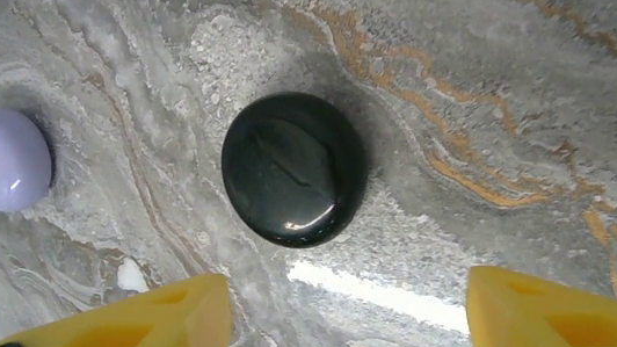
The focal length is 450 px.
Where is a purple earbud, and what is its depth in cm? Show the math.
Position in the image: (9, 152)
Opposite edges: (11, 110), (11, 211)
Apparent size = 211 - 110 = 101 px
True size ≈ 4.8 cm
Distance from the camera = focal length × true size / apparent size = 450 × 4.8 / 101 = 21.4 cm
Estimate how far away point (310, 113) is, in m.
0.133
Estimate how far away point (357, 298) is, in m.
0.154
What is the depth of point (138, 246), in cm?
20.1
